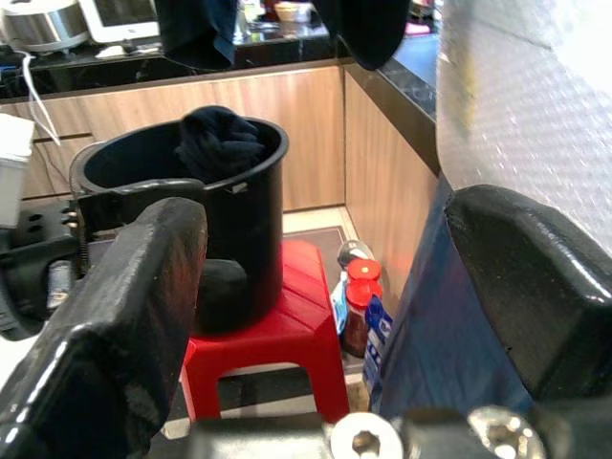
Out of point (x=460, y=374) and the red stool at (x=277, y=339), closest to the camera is point (x=460, y=374).
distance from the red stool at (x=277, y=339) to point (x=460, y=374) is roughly 29.6 cm
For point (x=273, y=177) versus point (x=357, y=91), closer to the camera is point (x=273, y=177).
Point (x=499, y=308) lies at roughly 8.0 cm from the camera.
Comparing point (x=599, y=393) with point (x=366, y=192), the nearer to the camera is point (x=599, y=393).
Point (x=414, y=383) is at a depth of 53.4 cm.
